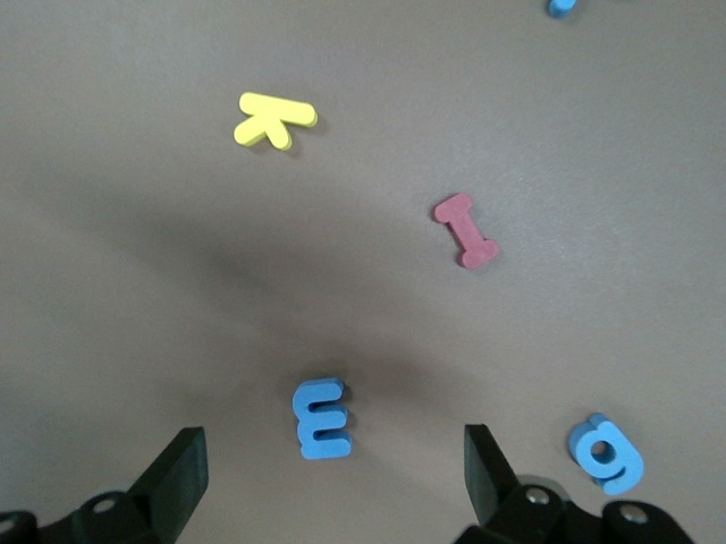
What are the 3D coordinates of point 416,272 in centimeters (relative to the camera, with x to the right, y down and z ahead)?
(2.3, -0.1, 19.8)

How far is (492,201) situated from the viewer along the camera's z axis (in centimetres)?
19.2

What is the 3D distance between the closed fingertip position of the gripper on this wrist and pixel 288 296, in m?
0.068

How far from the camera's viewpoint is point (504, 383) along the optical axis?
0.201 meters

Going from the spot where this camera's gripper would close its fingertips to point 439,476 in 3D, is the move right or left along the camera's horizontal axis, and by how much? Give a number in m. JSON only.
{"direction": "right", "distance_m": 0.046}

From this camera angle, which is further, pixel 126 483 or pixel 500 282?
pixel 126 483

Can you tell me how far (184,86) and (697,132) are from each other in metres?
0.222

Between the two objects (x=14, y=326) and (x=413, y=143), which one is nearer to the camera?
(x=413, y=143)

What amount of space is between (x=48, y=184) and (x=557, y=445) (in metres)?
0.270

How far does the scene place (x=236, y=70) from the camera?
0.634 ft

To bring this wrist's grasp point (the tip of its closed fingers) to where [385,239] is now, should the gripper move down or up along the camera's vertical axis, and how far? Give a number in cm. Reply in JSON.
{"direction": "up", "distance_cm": 7.5}

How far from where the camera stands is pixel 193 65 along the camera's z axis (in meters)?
0.195

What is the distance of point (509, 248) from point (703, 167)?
87 millimetres

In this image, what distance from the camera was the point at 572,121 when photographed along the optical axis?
0.607ft

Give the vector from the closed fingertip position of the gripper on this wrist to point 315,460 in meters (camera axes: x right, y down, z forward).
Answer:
(-0.013, 0.031, 0.049)

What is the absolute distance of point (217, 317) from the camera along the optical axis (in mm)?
208

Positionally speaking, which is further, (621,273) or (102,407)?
(102,407)

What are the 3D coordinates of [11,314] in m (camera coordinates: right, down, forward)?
(-0.176, 0.020, 0.216)

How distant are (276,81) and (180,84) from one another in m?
0.044

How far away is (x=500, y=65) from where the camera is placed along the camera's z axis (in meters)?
0.185

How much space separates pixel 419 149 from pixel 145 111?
12.5 centimetres

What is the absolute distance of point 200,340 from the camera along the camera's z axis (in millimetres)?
210

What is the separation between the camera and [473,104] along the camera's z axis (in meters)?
0.188

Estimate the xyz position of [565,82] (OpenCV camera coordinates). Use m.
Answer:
(0.084, -0.081, 0.184)

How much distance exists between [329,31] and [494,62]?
0.072 m
